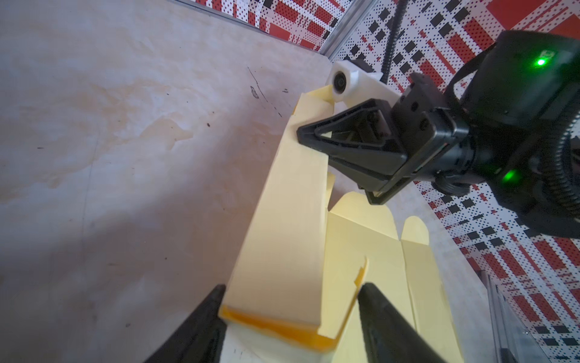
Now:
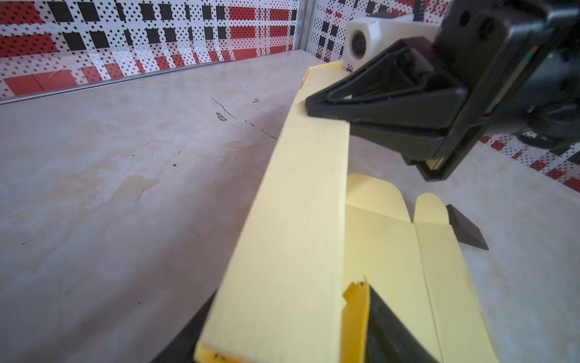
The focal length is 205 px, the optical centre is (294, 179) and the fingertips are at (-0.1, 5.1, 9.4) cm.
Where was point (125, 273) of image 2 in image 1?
[154, 223]
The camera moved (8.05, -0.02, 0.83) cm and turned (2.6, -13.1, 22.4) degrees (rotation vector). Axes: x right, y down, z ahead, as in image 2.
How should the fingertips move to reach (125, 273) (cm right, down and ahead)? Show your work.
Same point in image 1: (154, 223)
Lens distortion: small
With the camera's turn undone = (154, 223) rotated by (-2.6, 13.1, -22.4) degrees = (237, 265)
Parallax in x = 237 − 125 = 112 px
Pixels from centre = 237 − 294 = -57 px
Depth = (focal length × move right − pixels from centre × move ahead) ÷ parallax = (205 × 8.05 − (-57) × 0.83) ÷ 112 = (1650.25 − (-47.31)) ÷ 112 = 1697.56 ÷ 112 = 15.2 cm
Right of the camera ≈ -12.6 cm
Down from the camera ≈ 6.5 cm
From the fingertips = (right, down, depth) − fingertips = (-12.6, 6.5, 15.2) − (-0.1, 5.1, 9.4) = (-12.5, 1.4, 5.8) cm
Between the fingers? no
